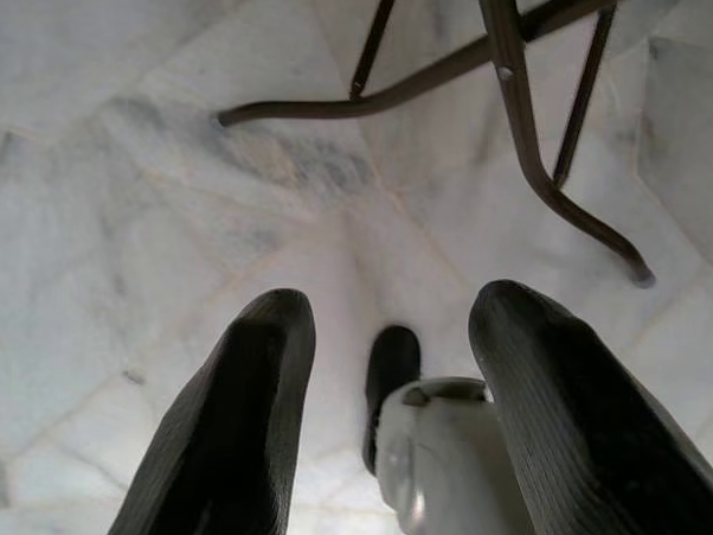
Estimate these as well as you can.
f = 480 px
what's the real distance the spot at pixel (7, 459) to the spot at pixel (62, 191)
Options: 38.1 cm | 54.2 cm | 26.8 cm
38.1 cm
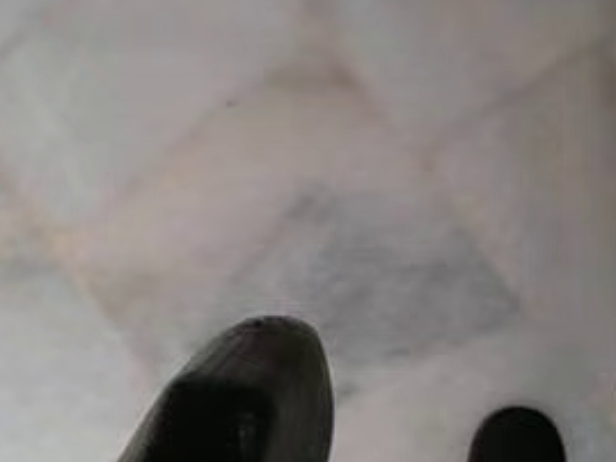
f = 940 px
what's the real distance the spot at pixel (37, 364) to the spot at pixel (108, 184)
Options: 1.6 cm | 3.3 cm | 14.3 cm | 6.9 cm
14.3 cm
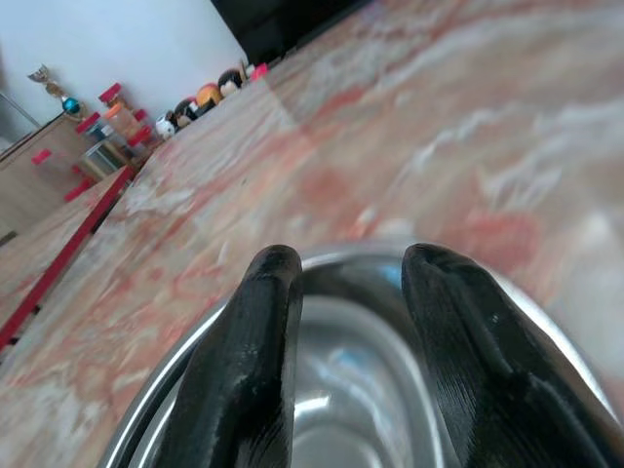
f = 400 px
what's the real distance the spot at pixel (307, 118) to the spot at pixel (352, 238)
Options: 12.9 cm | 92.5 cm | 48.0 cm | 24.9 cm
24.9 cm
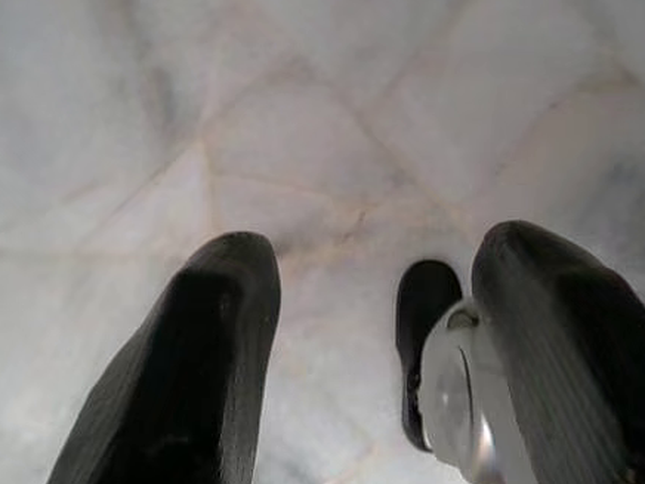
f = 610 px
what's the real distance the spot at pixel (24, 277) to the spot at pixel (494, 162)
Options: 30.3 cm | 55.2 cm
55.2 cm
